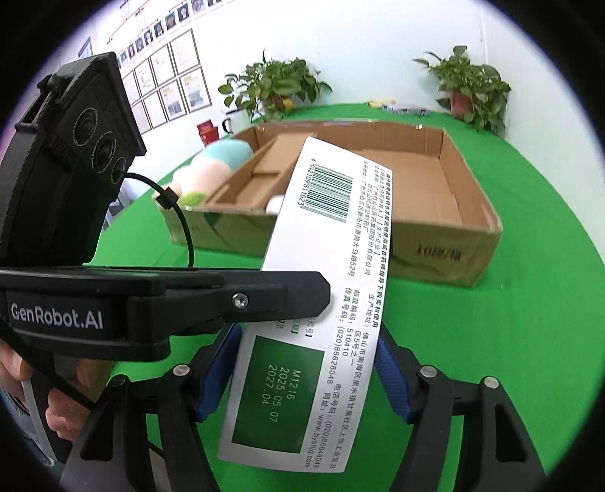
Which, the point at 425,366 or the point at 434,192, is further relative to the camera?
the point at 434,192

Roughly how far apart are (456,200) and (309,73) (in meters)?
1.025

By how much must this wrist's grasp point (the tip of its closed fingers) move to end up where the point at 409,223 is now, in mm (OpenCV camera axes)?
(79, -65, 34)

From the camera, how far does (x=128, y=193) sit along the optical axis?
190.4 cm

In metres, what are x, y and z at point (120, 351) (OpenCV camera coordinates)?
(-0.047, 0.023, 0.042)

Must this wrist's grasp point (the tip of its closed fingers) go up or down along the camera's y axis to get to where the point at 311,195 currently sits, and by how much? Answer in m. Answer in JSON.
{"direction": "up", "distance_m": 0.072}

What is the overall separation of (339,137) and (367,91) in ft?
2.416

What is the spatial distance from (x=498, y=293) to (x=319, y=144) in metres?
0.220

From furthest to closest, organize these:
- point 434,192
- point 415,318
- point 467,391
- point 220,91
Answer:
1. point 220,91
2. point 434,192
3. point 415,318
4. point 467,391

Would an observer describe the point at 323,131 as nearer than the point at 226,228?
No

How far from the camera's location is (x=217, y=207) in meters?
0.219

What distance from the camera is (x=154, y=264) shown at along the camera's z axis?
0.949ft

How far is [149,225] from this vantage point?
0.382 metres

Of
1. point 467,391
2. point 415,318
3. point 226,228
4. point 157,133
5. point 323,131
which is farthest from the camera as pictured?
point 157,133

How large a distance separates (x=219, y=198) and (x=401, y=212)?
0.221 metres

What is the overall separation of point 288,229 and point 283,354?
0.058 metres

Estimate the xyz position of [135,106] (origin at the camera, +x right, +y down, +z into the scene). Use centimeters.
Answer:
(-132.9, -121.0, 114.5)

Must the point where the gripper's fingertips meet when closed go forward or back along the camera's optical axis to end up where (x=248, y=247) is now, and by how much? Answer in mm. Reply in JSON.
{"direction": "forward", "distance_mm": 120}

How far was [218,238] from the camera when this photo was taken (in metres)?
0.254

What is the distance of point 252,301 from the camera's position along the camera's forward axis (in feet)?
0.256

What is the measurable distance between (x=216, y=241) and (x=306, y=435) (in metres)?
0.231

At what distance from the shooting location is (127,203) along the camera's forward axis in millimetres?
1906

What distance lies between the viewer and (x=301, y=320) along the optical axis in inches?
3.81

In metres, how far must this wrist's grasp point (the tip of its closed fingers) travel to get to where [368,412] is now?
0.082

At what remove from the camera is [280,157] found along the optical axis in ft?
1.076

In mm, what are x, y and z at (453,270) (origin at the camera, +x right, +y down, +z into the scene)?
(136, 8, 181)
